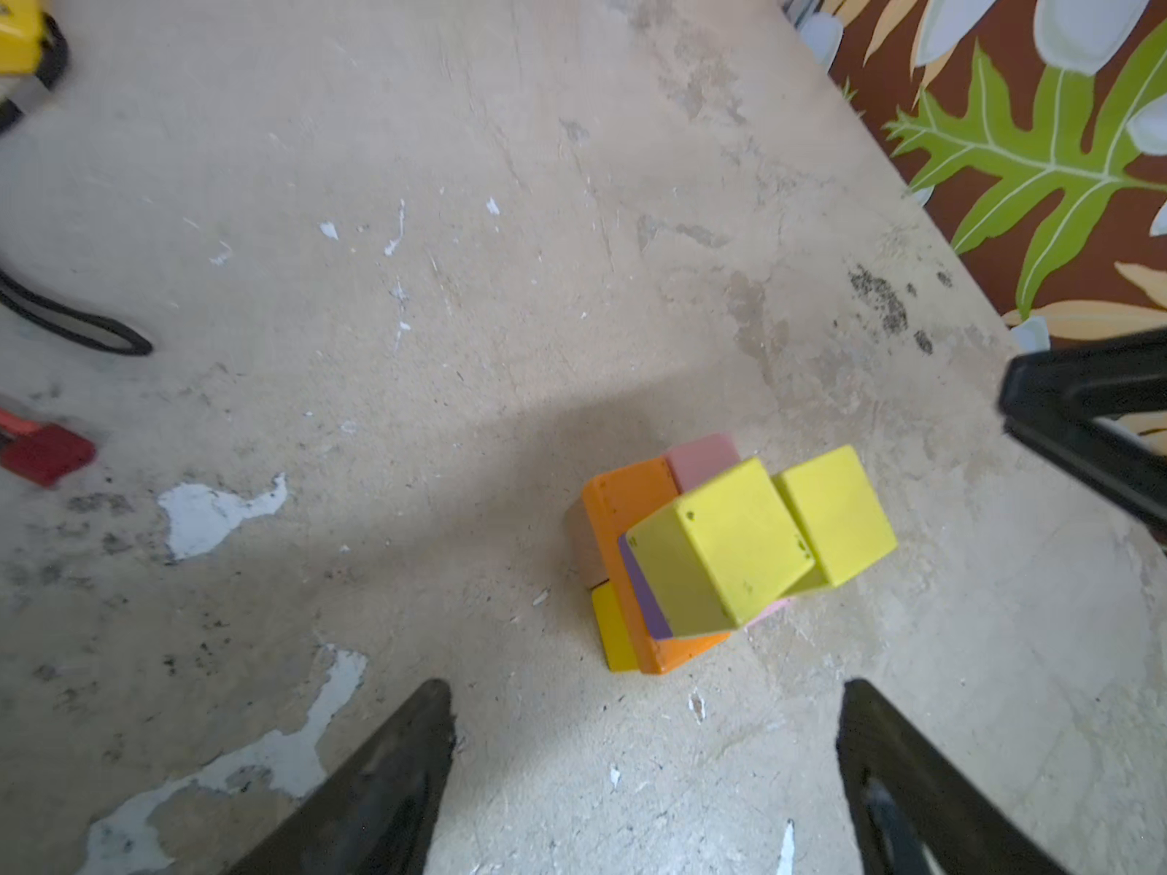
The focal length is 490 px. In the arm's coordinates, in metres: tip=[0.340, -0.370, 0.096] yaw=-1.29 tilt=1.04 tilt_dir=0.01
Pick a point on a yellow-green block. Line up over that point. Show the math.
Yellow-green block: at (720, 551)
Going straight down, the gripper lands at: (534, 723)
Offset right in the image ~ 0.016 m
Offset up in the image ~ 0.031 m
Image right, in the arm's axes = (cos(yaw), sin(yaw)) = (cos(-1.29), sin(-1.29)) = (0.277, -0.961)
Image up, in the arm's axes = (-sin(yaw), cos(yaw)) = (0.961, 0.277)
Move = offset right * image right + offset up * image up = 0.016 * (0.277, -0.961) + 0.031 * (0.961, 0.277) = (0.034, -0.007) m
Target = tip + move = (0.340, -0.370) + (0.034, -0.007) = (0.374, -0.377) m
Distance to move = sqrt(0.034**2 + (-0.007)**2) = 0.035 m
Lined up before moving (within 0.02 m)? 0.035 >= 0.02, so no
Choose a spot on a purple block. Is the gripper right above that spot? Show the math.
Purple block: at (657, 624)
Going straight down, the gripper lands at: (534, 723)
Offset right in the image ~ 0.019 m
Offset up in the image ~ 0.023 m
Image right, in the arm's axes = (cos(yaw), sin(yaw)) = (cos(-1.29), sin(-1.29)) = (0.277, -0.961)
Image up, in the arm's axes = (-sin(yaw), cos(yaw)) = (0.961, 0.277)
Move = offset right * image right + offset up * image up = 0.019 * (0.277, -0.961) + 0.023 * (0.961, 0.277) = (0.027, -0.012) m
Target = tip + move = (0.340, -0.370) + (0.027, -0.012) = (0.367, -0.382) m
Distance to move = sqrt(0.027**2 + (-0.012)**2) = 0.030 m
Lined up (within 0.02 m)? 0.030 >= 0.02, so no
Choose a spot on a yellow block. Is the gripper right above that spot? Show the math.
Yellow block: at (618, 658)
Going straight down, the gripper lands at: (534, 723)
Offset right in the image ~ 0.024 m
Offset up in the image ~ 0.018 m
Image right, in the arm's axes = (cos(yaw), sin(yaw)) = (cos(-1.29), sin(-1.29)) = (0.277, -0.961)
Image up, in the arm's axes = (-sin(yaw), cos(yaw)) = (0.961, 0.277)
Move = offset right * image right + offset up * image up = 0.024 * (0.277, -0.961) + 0.018 * (0.961, 0.277) = (0.024, -0.018) m
Target = tip + move = (0.340, -0.370) + (0.024, -0.018) = (0.364, -0.388) m
Distance to move = sqrt(0.024**2 + (-0.018)**2) = 0.030 m
Lined up (within 0.02 m)? 0.030 >= 0.02, so no
